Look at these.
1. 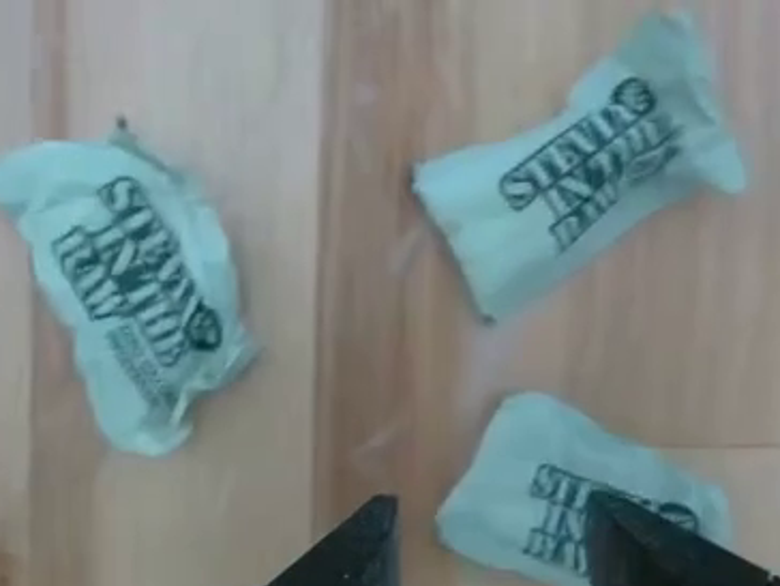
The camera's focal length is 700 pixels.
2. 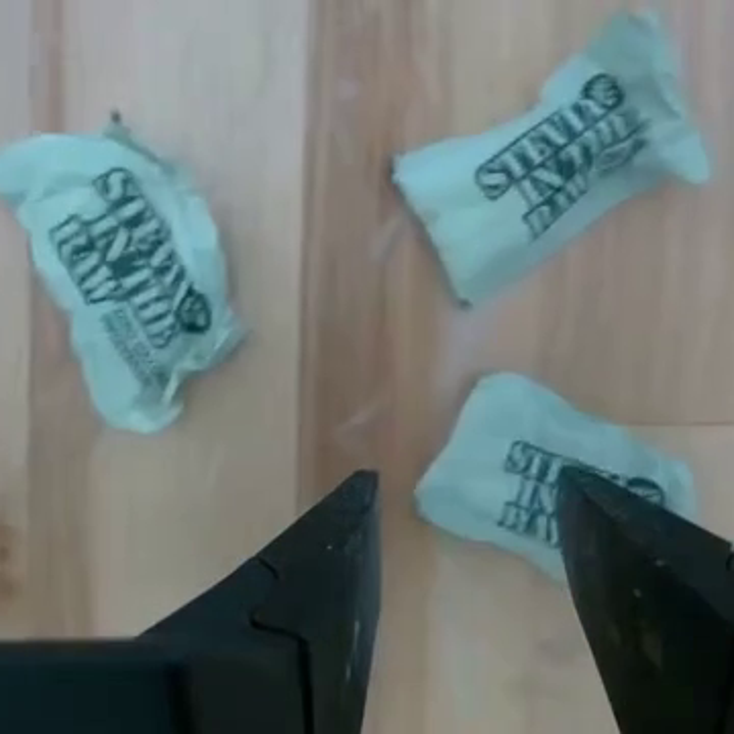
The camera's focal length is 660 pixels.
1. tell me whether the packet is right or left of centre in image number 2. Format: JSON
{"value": "right"}
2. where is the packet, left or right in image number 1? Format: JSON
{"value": "right"}
